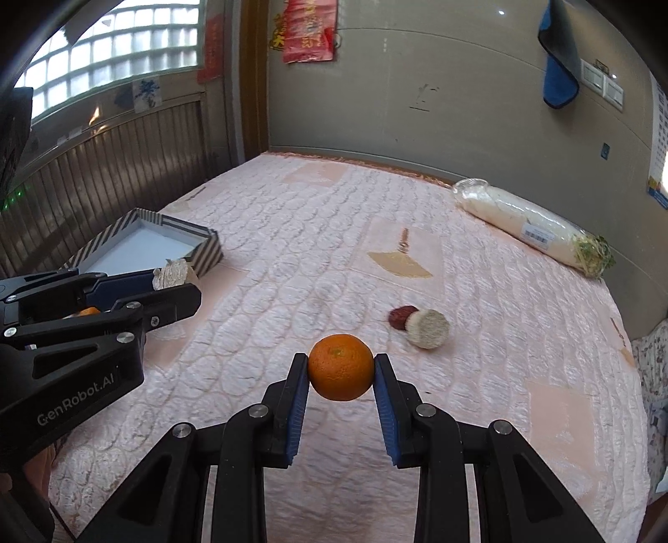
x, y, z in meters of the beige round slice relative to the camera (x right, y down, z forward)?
(0.073, 0.025, 0.191)

